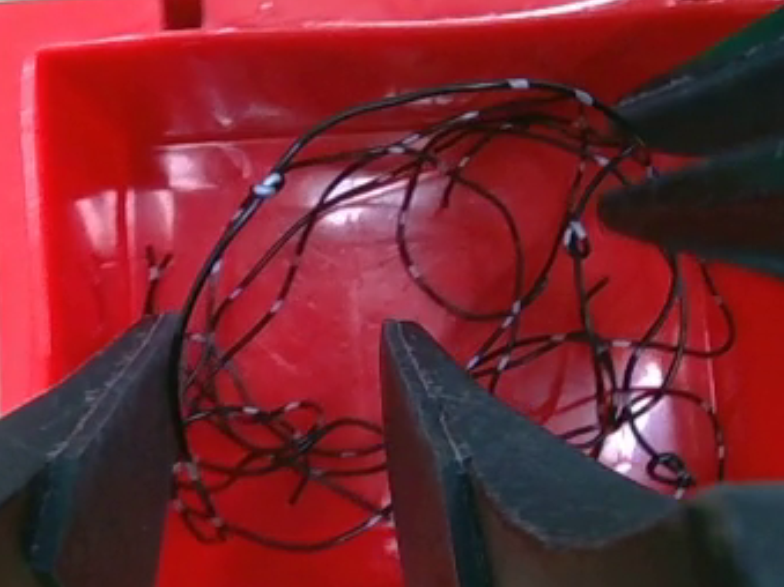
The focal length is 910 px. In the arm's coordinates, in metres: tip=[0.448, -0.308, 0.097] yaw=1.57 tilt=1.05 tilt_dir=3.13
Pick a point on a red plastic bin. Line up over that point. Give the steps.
Red plastic bin: at (135, 107)
Where the gripper would land: (289, 348)
Error right in the picture ~ -0.030 m
Error up in the picture ~ 0.049 m
Picture right, in the arm's axes = (cos(yaw), sin(yaw)) = (cos(1.57), sin(1.57)) = (0.001, 1.000)
Picture up, in the arm's axes = (-sin(yaw), cos(yaw)) = (-1.000, 0.001)
Move = error right * picture right + error up * picture up = -0.030 * (0.001, 1.000) + 0.049 * (-1.000, 0.001) = (-0.049, -0.030) m
Target = tip + move = (0.448, -0.308) + (-0.049, -0.030) = (0.399, -0.338) m
Length of the move = sqrt((-0.049)**2 + (-0.030)**2) = 0.057 m
Lined up to begin with (within 0.02 m)? 0.057 >= 0.02, so no
